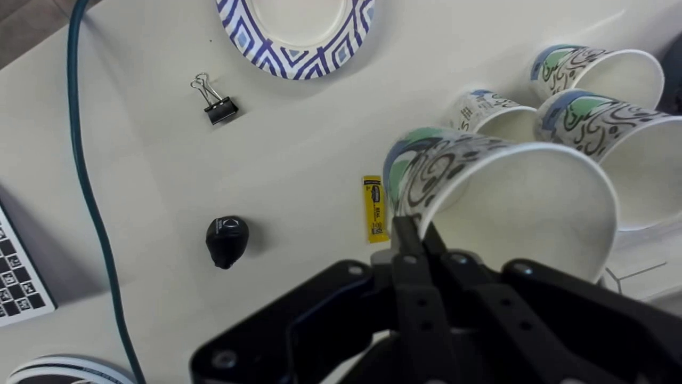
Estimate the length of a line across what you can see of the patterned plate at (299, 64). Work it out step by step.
Physical span ~ 13.4 cm
Edges: (230, 40), (364, 40)
Span in the image = 364 - 230 = 134 px
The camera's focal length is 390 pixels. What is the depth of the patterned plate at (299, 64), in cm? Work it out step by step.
Distance from the camera = focal length * physical span / span in the image = 390 * 13.4 / 134 = 39.0 cm
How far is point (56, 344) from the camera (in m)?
0.672
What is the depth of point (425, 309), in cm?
9.5
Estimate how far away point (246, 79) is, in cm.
44.3
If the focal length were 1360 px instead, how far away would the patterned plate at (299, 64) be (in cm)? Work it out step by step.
Distance from the camera = focal length * physical span / span in the image = 1360 * 13.4 / 134 = 136.0 cm
